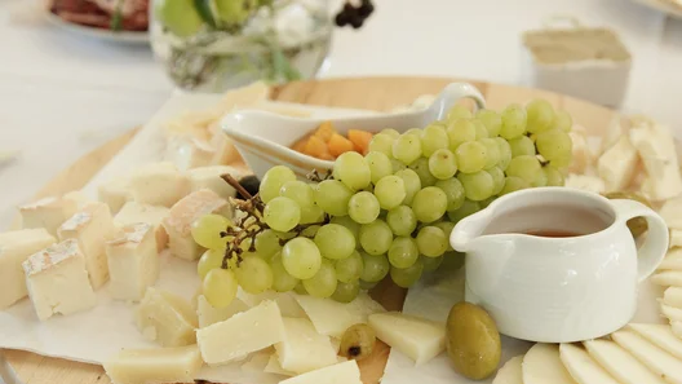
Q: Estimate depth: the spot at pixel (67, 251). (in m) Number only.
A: 0.605
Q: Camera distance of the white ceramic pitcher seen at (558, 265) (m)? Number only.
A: 0.553
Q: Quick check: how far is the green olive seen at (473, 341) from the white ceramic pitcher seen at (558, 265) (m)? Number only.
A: 0.051
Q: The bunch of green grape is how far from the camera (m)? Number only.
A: 0.577
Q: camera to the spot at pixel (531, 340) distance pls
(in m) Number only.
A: 0.571
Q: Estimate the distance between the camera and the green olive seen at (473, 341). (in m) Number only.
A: 0.553
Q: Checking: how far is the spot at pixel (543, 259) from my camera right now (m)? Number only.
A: 0.554
